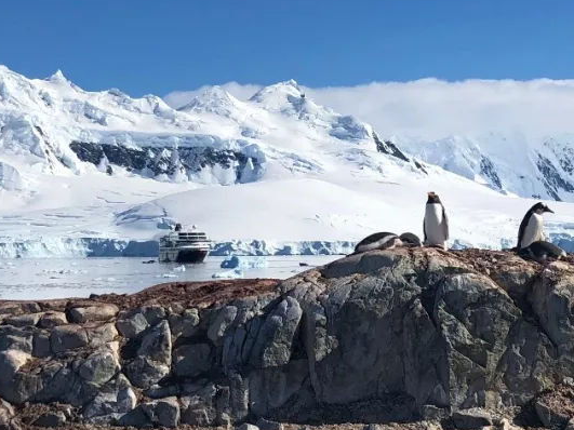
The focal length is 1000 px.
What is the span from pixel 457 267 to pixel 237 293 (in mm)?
2372

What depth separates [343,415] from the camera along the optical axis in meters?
9.62

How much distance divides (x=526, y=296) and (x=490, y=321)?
1.84ft

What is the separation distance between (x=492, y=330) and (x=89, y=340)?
4039mm

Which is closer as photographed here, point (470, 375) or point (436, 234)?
point (470, 375)

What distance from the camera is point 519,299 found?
32.7 ft

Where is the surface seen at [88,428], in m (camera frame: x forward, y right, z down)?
(9.59, -1.84, 2.00)

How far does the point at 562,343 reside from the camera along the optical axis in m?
9.58

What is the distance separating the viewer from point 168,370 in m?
10.1

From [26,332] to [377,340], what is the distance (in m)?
3.57

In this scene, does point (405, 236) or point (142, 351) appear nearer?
point (142, 351)

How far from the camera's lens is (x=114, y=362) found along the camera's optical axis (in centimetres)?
1004

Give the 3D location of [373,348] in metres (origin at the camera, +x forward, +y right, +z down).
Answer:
(9.88, 0.86, 1.33)

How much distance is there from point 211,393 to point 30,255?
64344 mm

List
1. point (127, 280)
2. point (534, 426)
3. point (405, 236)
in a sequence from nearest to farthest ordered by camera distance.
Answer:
point (534, 426)
point (405, 236)
point (127, 280)

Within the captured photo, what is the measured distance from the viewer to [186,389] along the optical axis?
995 cm

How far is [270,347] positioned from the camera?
9911 millimetres

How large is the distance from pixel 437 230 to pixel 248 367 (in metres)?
5.99

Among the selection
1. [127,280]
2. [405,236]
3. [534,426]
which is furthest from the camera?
[127,280]

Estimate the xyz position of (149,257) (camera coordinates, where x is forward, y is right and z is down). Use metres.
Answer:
(72.77, -9.70, 3.06)

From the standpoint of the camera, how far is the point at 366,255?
1074cm

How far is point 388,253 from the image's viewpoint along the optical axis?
34.9 ft

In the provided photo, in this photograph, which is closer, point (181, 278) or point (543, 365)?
point (543, 365)
